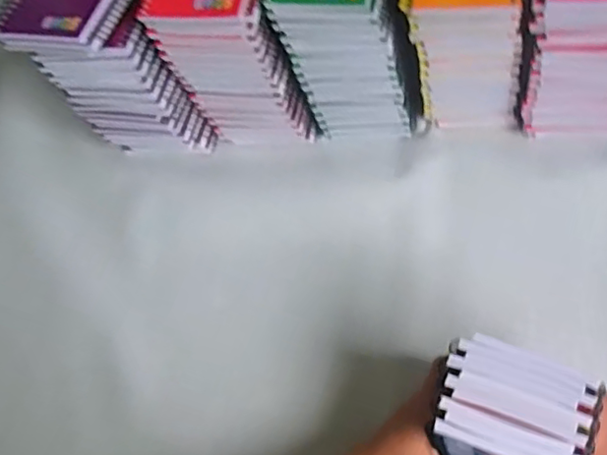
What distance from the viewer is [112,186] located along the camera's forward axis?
646mm

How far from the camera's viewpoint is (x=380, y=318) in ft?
1.67

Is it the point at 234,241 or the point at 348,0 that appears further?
the point at 234,241

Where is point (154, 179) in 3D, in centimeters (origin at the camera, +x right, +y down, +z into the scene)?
(-14.0, -4.8, 64.3)

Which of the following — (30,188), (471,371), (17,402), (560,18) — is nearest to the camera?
(471,371)

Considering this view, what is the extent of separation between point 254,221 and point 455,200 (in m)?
0.19

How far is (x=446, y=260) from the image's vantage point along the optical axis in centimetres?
50.9

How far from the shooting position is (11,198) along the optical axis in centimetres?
65.8

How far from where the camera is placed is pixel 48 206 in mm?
642

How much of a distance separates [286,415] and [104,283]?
0.695ft

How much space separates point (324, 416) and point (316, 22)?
12.40 inches

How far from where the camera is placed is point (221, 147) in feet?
2.09

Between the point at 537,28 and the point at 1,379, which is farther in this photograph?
the point at 1,379

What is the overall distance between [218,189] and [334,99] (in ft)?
0.49

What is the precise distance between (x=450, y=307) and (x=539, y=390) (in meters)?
0.17

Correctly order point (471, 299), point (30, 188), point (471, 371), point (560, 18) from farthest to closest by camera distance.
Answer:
1. point (30, 188)
2. point (471, 299)
3. point (560, 18)
4. point (471, 371)

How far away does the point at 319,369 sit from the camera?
1.657ft

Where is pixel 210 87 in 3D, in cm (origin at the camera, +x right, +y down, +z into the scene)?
(-7.8, -12.6, 57.0)

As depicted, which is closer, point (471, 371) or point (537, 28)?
point (471, 371)

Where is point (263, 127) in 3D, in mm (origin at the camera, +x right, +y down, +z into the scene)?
(-34, -99, 609)

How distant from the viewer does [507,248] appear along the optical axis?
0.50 meters

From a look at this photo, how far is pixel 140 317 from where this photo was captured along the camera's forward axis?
56.8 centimetres

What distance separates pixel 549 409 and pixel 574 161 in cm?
27.8
